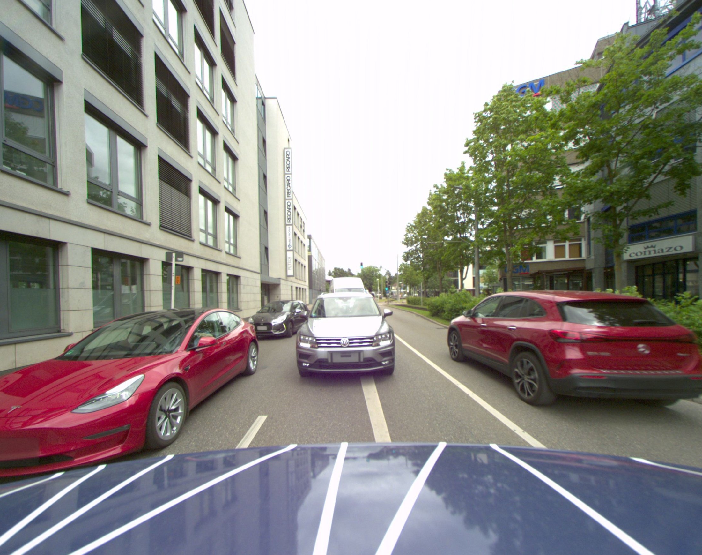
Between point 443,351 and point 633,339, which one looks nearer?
point 633,339

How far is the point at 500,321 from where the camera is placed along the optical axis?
16.2 feet

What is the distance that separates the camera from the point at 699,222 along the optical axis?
513 inches

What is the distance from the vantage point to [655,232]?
15.0 meters

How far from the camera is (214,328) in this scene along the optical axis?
4666 mm

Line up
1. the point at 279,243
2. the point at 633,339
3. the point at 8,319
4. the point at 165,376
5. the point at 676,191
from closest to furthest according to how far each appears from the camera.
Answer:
the point at 633,339 < the point at 165,376 < the point at 8,319 < the point at 676,191 < the point at 279,243

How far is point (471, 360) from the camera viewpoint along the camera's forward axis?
18.7ft

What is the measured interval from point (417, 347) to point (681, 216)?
14639 millimetres

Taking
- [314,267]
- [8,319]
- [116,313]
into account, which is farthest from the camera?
[314,267]

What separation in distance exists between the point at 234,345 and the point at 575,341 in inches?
198

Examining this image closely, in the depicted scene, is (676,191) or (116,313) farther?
(676,191)

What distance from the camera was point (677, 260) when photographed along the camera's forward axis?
1622 cm

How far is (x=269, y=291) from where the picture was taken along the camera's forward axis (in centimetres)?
2761

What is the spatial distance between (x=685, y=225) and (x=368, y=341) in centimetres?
1758

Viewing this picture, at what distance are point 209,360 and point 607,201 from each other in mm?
15896

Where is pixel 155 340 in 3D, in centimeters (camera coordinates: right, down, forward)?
(-318, 101, 456)

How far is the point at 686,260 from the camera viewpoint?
15877mm

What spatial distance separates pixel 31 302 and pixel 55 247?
1.22m

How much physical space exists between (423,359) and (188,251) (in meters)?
9.68

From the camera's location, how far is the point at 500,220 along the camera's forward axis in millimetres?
22251

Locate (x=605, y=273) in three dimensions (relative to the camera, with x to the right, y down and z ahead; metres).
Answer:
(16.92, -0.19, 19.83)

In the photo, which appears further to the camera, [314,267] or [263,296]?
[314,267]

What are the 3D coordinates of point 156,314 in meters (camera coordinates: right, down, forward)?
(-6.30, 1.22, 9.18)
